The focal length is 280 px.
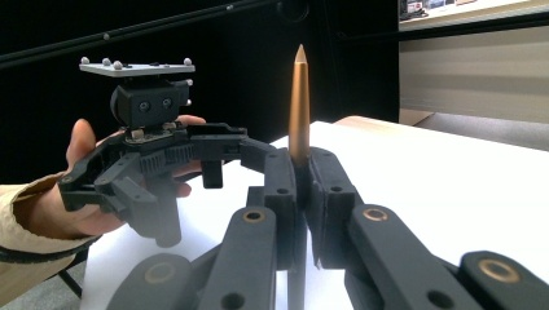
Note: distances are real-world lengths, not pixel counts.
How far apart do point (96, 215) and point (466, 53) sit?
1.608 m

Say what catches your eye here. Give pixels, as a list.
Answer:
- golden point [298, 102]

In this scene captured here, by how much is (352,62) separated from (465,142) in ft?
3.538

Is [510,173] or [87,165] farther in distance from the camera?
[510,173]

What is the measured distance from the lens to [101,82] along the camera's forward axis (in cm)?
110.4

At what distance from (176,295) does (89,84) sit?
1.282 metres

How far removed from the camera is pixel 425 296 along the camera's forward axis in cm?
4.6

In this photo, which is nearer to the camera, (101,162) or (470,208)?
(101,162)

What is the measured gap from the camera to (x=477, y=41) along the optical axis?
1.263m

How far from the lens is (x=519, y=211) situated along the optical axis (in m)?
0.280

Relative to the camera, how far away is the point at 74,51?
1.039m

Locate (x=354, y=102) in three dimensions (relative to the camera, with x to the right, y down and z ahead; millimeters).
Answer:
(439, -286, 1530)

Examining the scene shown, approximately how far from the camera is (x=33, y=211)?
10.11 inches

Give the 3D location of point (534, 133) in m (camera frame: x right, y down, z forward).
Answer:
(1.202, -0.099, 1.286)

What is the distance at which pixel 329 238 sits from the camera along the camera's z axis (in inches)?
3.17

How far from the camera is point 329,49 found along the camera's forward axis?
4.910 feet

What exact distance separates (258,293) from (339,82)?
159.9cm
